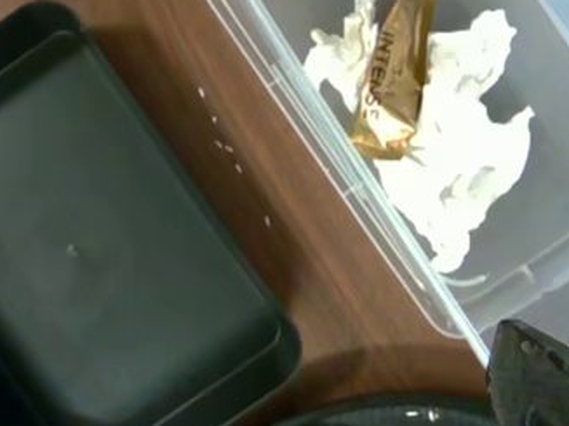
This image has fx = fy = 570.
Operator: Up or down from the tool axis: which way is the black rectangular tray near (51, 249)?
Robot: down
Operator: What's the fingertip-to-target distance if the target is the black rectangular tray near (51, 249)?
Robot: 11.7 inches
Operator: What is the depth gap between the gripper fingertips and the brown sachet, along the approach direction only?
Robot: 9.3 inches
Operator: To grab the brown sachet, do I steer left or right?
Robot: right
